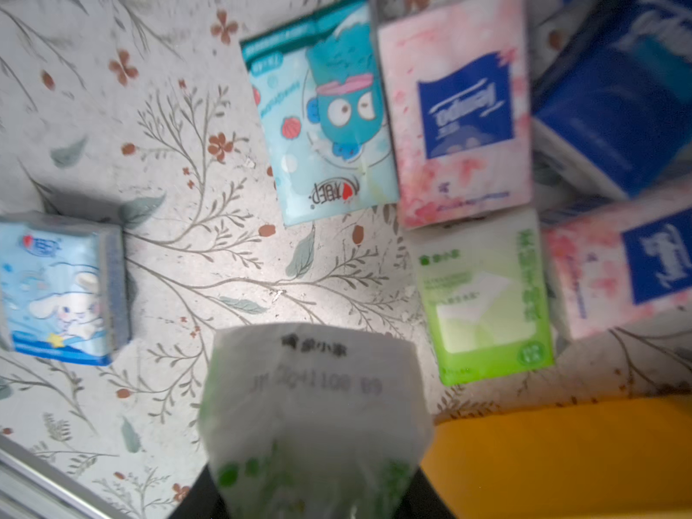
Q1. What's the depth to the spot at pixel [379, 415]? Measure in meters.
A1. Approx. 0.063 meters

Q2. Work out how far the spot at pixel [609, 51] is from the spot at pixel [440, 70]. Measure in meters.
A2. Approx. 0.061 meters

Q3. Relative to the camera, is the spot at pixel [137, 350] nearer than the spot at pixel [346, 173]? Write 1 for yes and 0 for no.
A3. 0

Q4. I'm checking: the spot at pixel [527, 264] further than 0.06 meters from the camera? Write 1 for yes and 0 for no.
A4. 1

